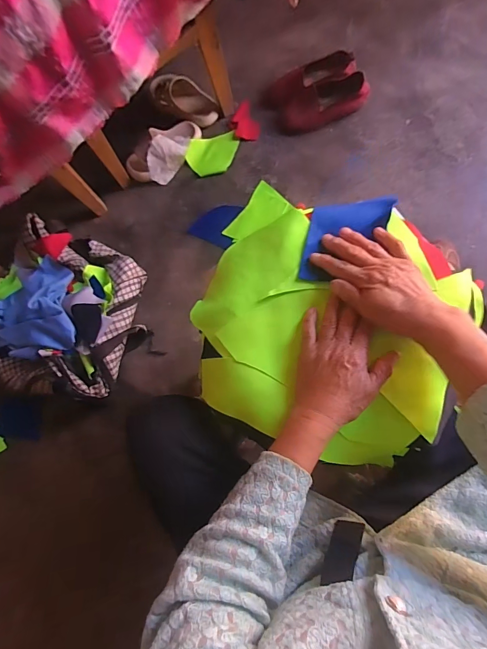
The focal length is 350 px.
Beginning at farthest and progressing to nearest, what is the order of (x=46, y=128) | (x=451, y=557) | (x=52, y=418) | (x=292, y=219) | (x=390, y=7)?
1. (x=390, y=7)
2. (x=52, y=418)
3. (x=46, y=128)
4. (x=292, y=219)
5. (x=451, y=557)

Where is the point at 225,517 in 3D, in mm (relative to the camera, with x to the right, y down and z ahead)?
(-18, 198, 324)

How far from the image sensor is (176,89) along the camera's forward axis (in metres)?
1.106

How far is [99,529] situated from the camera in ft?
3.323

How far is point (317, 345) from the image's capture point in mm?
414

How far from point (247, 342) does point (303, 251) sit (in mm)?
136

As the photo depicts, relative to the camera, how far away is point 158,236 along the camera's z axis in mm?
1051

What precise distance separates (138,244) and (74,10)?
496 millimetres

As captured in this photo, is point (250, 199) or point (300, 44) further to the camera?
point (300, 44)

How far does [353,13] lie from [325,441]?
48.76 inches

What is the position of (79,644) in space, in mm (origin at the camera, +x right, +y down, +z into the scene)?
(-510, 998, 923)

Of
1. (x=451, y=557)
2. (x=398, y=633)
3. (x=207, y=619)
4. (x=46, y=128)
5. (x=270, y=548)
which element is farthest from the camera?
(x=46, y=128)

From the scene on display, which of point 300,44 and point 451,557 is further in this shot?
point 300,44

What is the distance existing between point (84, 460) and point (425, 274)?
3.362 ft

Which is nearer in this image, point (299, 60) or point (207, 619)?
point (207, 619)

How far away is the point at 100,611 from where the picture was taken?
37.43 inches

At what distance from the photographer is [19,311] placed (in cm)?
94.1

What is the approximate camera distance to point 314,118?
1.068 meters

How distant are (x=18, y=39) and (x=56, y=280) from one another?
0.488 meters

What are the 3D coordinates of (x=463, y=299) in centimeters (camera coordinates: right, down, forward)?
(26.5, -2.3, 43.4)

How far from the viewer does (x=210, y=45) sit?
0.955 m

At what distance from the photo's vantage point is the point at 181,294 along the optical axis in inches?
40.13

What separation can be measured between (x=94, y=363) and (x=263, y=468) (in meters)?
0.684
